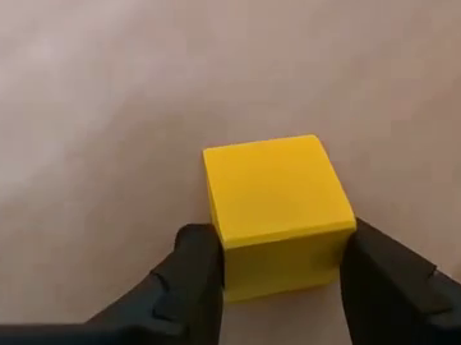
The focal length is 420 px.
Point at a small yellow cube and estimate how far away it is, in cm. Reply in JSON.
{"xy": [279, 210], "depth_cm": 8.7}
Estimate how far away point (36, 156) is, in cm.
9.7
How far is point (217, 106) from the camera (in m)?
0.105
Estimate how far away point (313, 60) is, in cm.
10.9
